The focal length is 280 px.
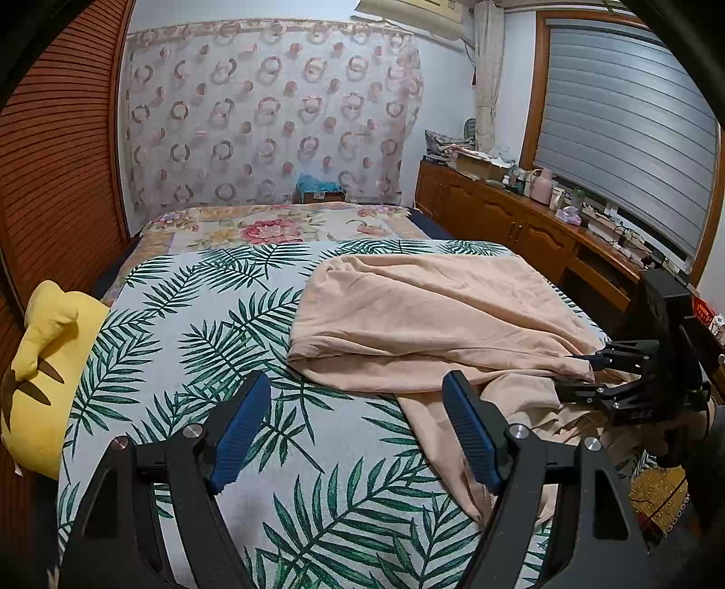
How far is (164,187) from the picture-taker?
146.0cm

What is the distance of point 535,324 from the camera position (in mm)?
281

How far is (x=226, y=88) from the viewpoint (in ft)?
4.107

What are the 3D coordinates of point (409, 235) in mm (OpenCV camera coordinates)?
(234, -322, 1203)

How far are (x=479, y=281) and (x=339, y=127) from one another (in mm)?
1822

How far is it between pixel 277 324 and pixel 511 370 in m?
0.213

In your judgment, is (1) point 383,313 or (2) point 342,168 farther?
(2) point 342,168

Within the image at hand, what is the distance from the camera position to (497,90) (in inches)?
57.15

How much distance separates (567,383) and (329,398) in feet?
0.691

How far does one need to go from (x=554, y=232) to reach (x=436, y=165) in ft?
3.648

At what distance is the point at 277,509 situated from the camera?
0.129 meters

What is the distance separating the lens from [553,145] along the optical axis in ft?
4.275

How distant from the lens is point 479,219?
1.634 meters

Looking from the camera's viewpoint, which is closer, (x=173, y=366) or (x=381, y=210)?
(x=173, y=366)

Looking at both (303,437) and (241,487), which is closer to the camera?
(241,487)

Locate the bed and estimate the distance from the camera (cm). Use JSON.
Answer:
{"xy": [190, 326], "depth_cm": 23.3}

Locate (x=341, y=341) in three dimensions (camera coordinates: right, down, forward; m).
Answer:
(-0.012, 0.026, 0.223)

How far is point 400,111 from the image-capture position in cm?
170.4
